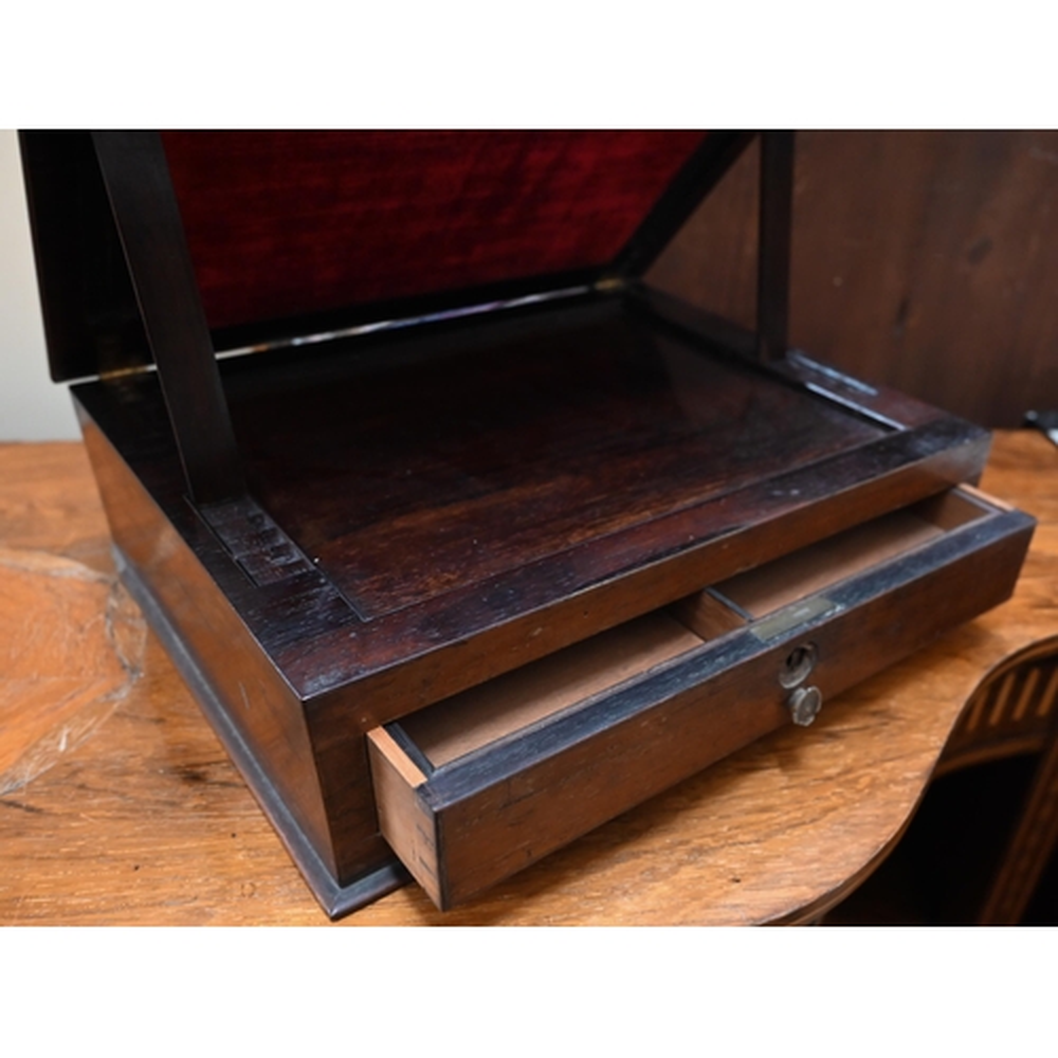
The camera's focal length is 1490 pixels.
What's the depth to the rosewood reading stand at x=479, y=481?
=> Roughly 68.4 cm.
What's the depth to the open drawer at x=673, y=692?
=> Roughly 58.9 cm.
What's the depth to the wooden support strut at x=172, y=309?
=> Roughly 60.6 cm.
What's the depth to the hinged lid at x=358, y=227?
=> Roughly 75.9 cm.
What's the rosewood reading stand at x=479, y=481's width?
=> Roughly 36.8 cm.
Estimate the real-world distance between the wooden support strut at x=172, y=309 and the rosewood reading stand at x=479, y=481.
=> That's roughly 16.0 cm.
